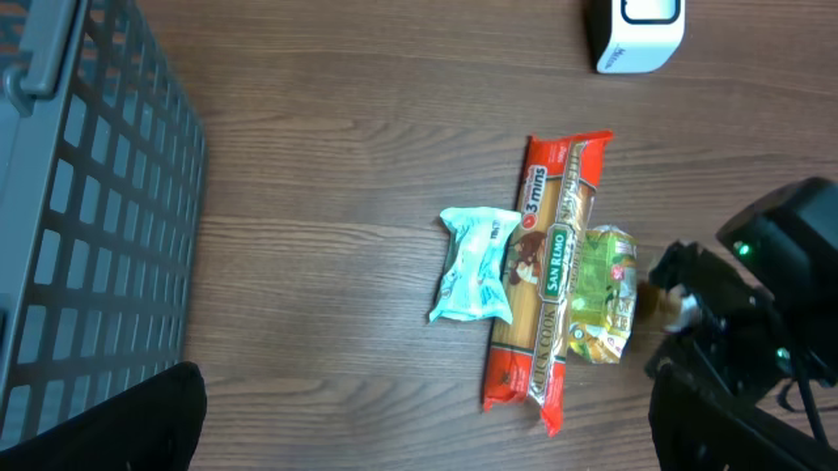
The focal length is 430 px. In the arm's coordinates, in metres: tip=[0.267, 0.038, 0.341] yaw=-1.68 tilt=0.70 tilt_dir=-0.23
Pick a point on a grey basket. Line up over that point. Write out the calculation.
Grey basket: pixel (102, 151)
Spot straight below the gripper: (384, 351)
Gap right in the image ≈ -0.178 m
Gap up in the image ≈ 0.119 m
Image right, in the arm's axes = (cos(yaw), sin(yaw)) = (cos(-1.68), sin(-1.68)) = (-0.109, -0.994)
Image up, in the arm's axes = (-sin(yaw), cos(yaw)) = (0.994, -0.109)
Move = gap right × image right + gap up × image up = -0.178 × (-0.109, -0.994) + 0.119 × (0.994, -0.109) = (0.138, 0.164) m
Target = tip + move = (0.267, 0.038) + (0.138, 0.164) = (0.405, 0.202) m
Distance to move = √(0.138² + 0.164²) = 0.214 m
Lined up before moving (within 0.02 m)? 0.214 ≥ 0.02, so no
